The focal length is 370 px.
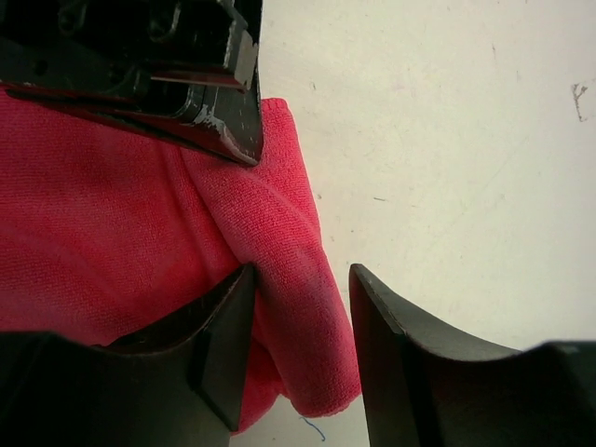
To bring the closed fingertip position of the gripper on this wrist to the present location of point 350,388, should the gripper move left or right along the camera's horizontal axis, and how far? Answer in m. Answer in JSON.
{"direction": "right", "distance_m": 0.020}

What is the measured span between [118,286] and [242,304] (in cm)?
5.8

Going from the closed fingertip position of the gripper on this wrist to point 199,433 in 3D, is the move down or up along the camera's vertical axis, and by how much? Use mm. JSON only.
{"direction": "down", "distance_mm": 25}

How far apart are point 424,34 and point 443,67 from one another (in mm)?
30

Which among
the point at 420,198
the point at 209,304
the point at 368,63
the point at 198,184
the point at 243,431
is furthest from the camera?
the point at 420,198

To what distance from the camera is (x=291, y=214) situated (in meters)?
0.157

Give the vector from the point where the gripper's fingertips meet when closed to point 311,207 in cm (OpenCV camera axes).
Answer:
(0.4, -2.8, 2.5)

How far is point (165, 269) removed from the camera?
154 millimetres

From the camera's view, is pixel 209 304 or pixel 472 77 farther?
pixel 472 77

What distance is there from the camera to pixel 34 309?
12.6 centimetres

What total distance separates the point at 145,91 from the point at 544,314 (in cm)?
40.5

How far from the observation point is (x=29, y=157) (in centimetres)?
12.9

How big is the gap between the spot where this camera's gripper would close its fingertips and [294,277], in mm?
4

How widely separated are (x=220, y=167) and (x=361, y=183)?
110 millimetres

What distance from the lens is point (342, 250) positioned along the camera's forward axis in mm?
224

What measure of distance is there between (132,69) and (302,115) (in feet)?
0.499

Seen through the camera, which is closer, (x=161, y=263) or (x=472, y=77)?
(x=161, y=263)

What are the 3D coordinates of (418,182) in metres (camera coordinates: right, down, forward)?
(0.082, -0.034, 0.265)

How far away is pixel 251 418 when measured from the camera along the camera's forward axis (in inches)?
6.85

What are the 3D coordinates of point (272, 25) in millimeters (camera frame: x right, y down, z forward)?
(-19, -115, 205)

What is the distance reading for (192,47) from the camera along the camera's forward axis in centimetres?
6.3

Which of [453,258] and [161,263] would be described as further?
[453,258]

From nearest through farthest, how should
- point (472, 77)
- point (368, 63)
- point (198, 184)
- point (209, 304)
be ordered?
1. point (209, 304)
2. point (198, 184)
3. point (368, 63)
4. point (472, 77)

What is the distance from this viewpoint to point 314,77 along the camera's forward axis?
21.9 cm

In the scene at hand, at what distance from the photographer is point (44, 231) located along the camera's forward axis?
0.426 ft

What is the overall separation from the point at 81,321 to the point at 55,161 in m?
0.060

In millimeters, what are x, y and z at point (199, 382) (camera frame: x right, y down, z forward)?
(-21, 30, 72)
